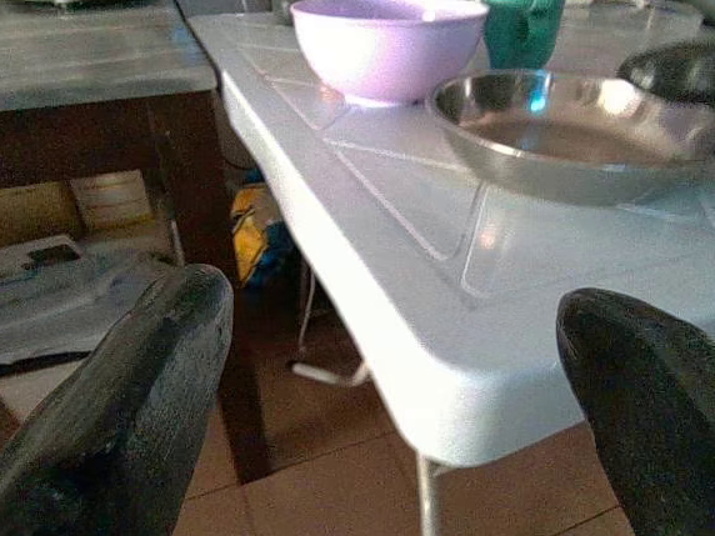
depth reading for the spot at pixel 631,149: 29 cm
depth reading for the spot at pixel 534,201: 25 cm
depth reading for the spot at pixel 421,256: 21 cm
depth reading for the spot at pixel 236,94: 42 cm
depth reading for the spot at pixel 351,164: 29 cm
